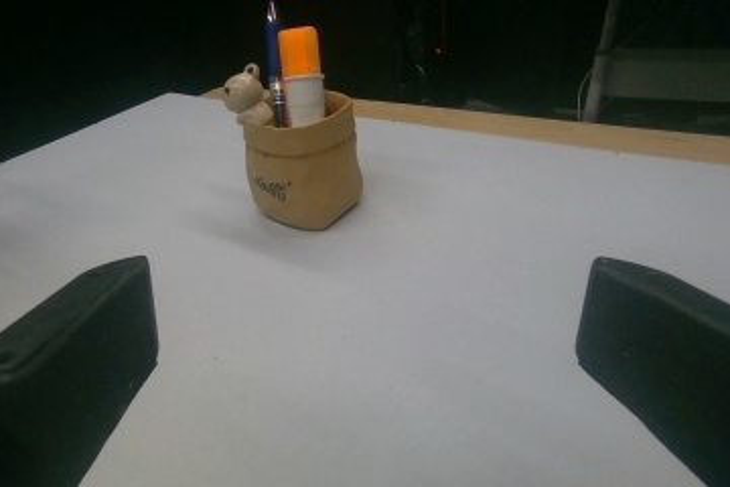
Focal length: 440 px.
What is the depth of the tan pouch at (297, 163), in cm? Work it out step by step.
Actual span ≈ 7.4 cm
Edge pixels: (249, 170), (355, 156)
Apparent span = √((355 - 249)² + (170 - 156)²) = 107 px
Depth = focal length × actual span / apparent span = 440 × 7.4 / 107 = 30.4 cm
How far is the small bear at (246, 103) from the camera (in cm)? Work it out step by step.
Actual span ≈ 3.1 cm
Edge pixels: (237, 74), (252, 122)
Apparent span = √((252 - 237)² + (122 - 74)²) = 50 px
Depth = focal length × actual span / apparent span = 440 × 3.1 / 50 = 27.3 cm
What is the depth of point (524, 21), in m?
1.596
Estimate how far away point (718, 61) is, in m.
1.269
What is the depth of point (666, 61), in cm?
133.6
